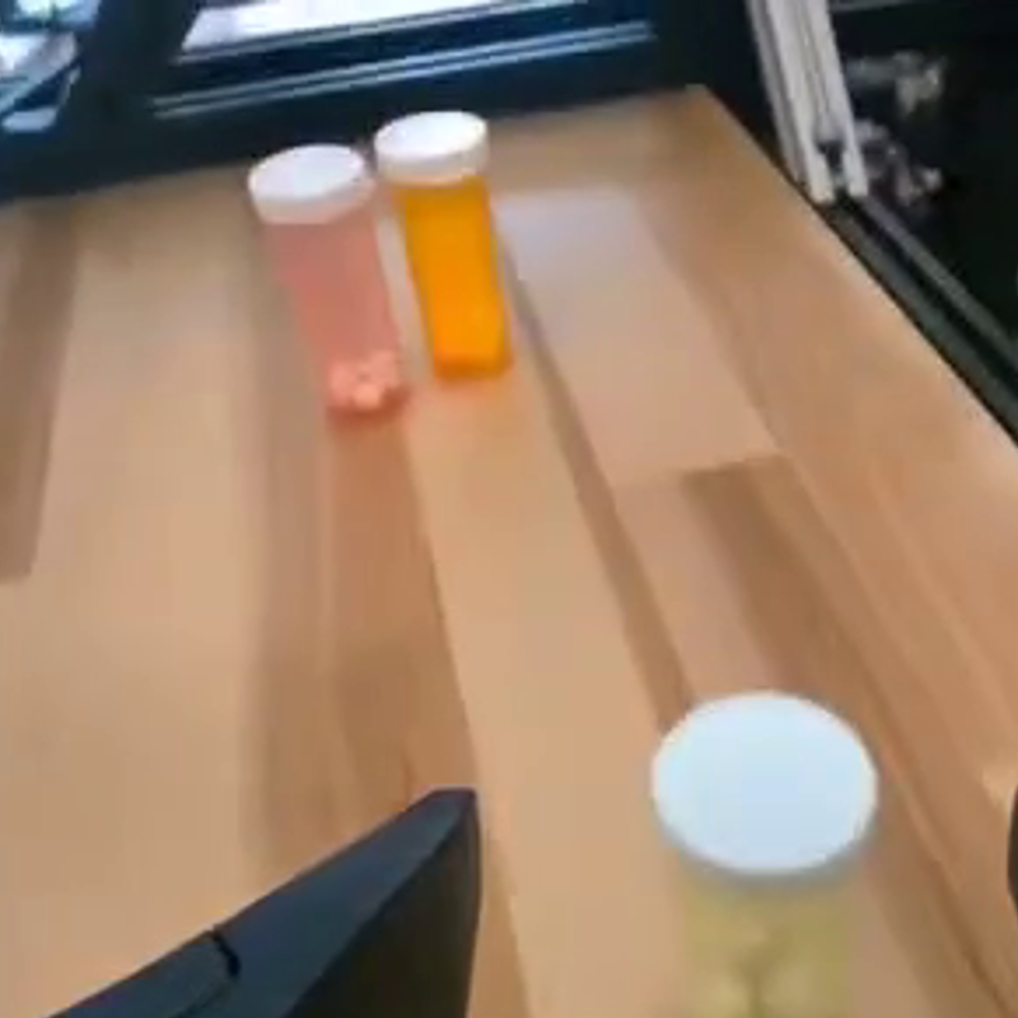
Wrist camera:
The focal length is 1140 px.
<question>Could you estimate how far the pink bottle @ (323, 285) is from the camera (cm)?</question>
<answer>Around 27.2 cm.</answer>
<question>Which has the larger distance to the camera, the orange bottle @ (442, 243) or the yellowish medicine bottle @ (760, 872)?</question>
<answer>The orange bottle.</answer>
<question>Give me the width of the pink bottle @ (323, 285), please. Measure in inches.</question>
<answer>Around 0.9 in.</answer>
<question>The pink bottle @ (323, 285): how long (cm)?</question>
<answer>Around 6.3 cm.</answer>
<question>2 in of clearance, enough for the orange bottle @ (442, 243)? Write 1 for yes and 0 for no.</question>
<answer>1</answer>
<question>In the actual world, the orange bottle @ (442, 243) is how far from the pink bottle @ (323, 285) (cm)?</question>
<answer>Around 3.1 cm.</answer>
